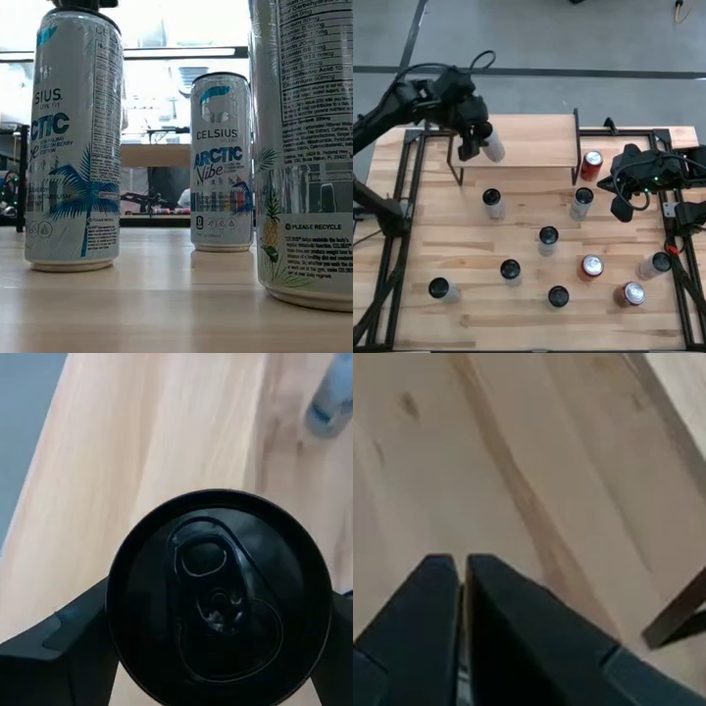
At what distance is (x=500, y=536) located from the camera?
428mm

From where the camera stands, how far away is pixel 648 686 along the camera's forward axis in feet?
0.234

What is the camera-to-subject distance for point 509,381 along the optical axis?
47.0cm

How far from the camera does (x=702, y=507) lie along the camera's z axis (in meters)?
0.452

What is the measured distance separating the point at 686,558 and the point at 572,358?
14.7cm

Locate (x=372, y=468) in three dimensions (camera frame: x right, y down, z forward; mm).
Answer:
(-96, -37, 433)

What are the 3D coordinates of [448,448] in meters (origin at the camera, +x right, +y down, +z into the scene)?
(-0.051, -0.050, 0.445)

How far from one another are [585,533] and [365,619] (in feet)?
0.443

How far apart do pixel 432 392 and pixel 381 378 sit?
0.035m

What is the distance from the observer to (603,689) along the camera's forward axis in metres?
0.070

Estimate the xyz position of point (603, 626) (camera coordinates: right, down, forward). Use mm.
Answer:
(38, 52, 417)

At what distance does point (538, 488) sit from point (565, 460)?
2.6 cm

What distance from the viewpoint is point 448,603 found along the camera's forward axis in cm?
8.7

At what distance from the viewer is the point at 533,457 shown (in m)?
0.450

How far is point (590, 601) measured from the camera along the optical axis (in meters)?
0.421

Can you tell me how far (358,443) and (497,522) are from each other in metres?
0.098

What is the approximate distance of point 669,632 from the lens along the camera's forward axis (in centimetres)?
39.4

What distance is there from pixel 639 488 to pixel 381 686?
394 mm
